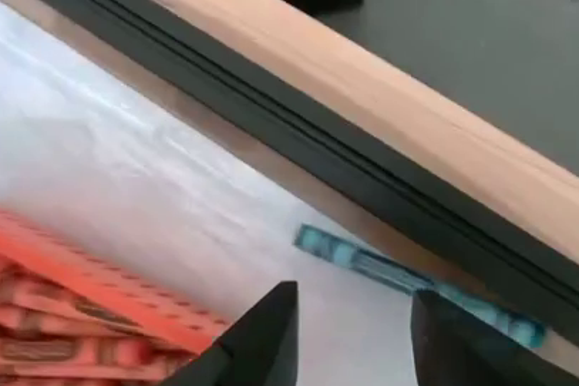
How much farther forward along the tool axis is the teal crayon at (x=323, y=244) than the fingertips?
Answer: 0.054 meters
